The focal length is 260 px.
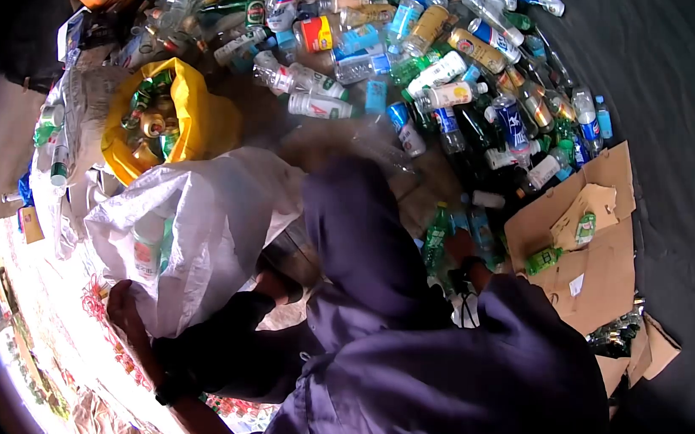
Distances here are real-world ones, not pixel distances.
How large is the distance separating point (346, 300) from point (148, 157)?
640 millimetres

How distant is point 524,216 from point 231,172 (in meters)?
0.785

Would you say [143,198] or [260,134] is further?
[260,134]

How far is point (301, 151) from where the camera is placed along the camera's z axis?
2.409 feet

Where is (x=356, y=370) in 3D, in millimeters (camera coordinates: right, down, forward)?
(7, 186, 277)

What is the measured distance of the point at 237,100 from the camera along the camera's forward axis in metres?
0.701

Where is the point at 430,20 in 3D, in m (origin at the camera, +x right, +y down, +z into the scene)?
(0.204, -0.513, 0.509)

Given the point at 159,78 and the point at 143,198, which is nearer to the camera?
the point at 143,198

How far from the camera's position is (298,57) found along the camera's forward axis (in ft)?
2.281

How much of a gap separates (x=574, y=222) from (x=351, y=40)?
909 millimetres

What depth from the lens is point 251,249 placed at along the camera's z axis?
52.0 centimetres

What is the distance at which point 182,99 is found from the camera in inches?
19.72

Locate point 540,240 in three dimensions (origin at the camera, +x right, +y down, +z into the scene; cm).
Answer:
(61.4, 7.9, 66.8)

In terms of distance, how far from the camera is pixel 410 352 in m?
0.276

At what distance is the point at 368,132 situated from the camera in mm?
719

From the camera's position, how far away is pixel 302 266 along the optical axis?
790 millimetres

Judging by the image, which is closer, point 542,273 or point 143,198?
point 143,198

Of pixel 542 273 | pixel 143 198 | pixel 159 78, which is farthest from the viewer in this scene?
pixel 542 273

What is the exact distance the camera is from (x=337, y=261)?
0.359 metres

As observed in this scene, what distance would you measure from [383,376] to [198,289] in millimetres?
306

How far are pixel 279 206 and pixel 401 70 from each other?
1.716 ft

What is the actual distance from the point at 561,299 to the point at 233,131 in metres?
1.305

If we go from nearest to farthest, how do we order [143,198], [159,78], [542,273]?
[143,198]
[159,78]
[542,273]
